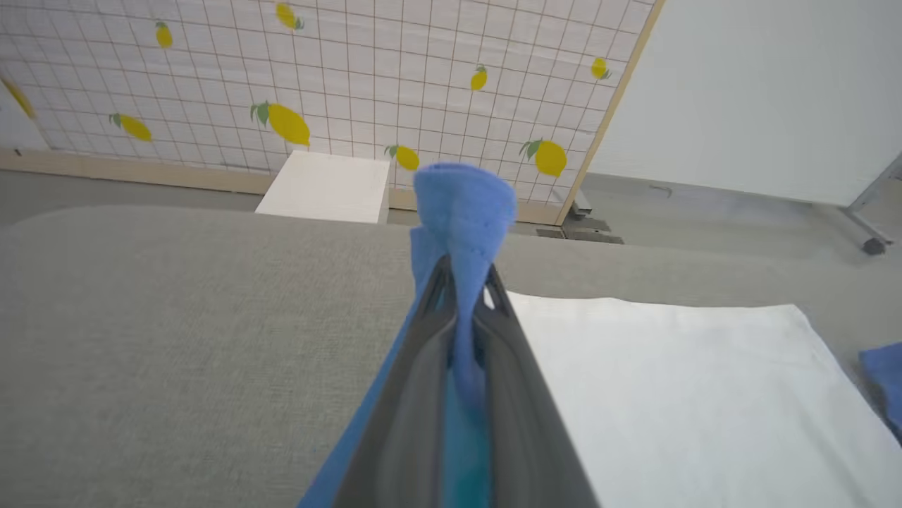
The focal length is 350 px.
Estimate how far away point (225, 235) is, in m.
0.307
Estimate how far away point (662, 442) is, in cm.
21.8
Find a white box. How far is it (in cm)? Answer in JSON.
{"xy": [328, 186], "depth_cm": 72.3}
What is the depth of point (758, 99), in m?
0.900
